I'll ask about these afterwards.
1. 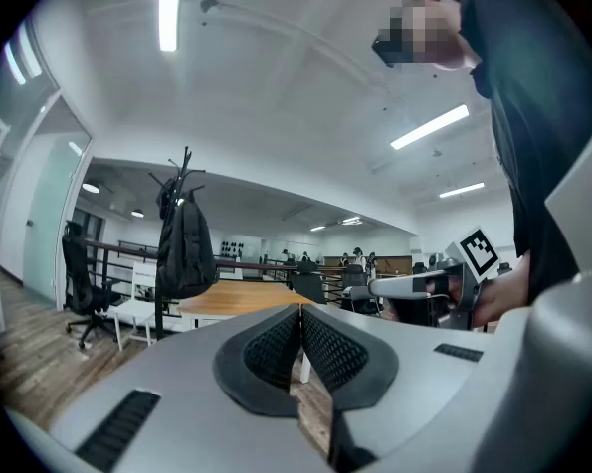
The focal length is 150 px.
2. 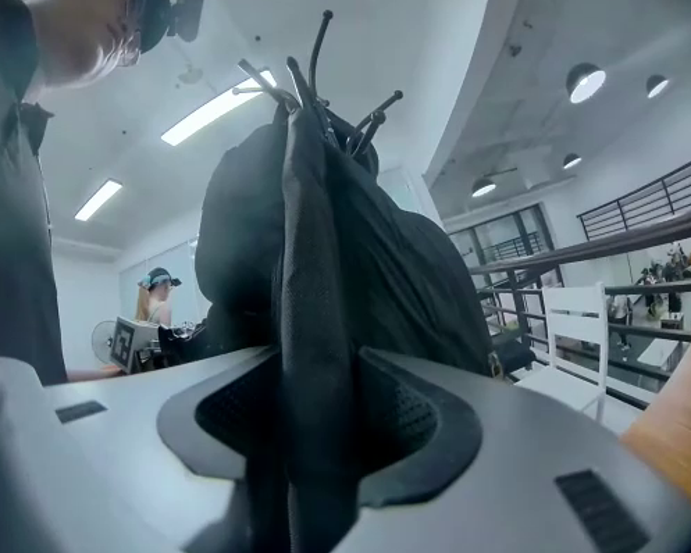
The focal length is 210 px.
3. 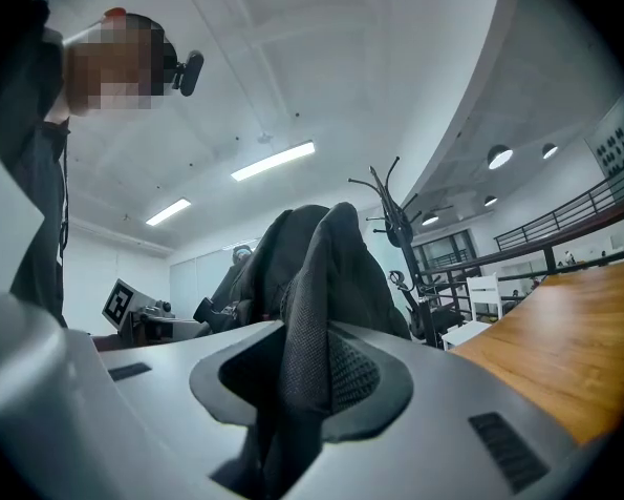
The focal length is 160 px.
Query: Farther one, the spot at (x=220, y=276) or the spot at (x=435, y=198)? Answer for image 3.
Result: the spot at (x=435, y=198)
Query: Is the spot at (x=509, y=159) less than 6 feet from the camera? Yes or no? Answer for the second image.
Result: no
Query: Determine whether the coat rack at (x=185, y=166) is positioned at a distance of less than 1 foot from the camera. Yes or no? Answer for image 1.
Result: no
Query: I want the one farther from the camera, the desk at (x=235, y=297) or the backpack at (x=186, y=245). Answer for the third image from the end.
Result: the desk
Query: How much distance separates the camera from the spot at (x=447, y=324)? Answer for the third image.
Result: about 3.9 feet
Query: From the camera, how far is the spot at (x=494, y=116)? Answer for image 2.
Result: about 8.1 feet
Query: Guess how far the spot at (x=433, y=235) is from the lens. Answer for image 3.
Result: about 14.9 feet
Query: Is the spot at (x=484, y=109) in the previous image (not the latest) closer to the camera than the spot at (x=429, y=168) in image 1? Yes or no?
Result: yes
